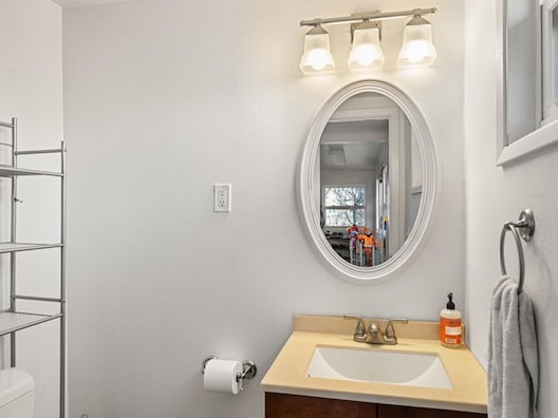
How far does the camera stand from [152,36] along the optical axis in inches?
72.9

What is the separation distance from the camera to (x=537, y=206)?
810 millimetres

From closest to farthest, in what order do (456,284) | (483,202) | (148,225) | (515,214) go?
(515,214)
(483,202)
(456,284)
(148,225)

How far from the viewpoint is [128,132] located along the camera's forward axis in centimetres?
187

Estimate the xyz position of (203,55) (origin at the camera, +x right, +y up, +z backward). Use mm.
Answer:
(-346, 705, -1786)

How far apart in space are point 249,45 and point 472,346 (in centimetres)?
152

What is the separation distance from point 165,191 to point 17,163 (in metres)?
0.63

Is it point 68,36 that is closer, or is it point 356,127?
point 356,127

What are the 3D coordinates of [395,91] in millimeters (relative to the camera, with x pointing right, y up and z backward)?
(480, 483, -1575)

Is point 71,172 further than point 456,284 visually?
Yes

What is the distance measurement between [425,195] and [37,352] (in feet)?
6.07

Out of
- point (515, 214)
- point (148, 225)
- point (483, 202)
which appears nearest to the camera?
point (515, 214)

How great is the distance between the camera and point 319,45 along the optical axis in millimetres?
1557

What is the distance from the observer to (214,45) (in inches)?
69.8

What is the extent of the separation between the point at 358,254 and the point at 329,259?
0.12 meters

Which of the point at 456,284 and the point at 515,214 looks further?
the point at 456,284

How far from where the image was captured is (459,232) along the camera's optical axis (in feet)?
4.98

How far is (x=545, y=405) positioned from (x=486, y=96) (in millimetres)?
878

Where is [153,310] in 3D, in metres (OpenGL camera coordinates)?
(-0.59, -0.48, -1.83)

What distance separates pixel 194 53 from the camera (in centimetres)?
180

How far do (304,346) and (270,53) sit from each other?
124cm

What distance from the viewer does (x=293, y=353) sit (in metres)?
1.41

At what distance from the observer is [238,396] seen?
171 cm
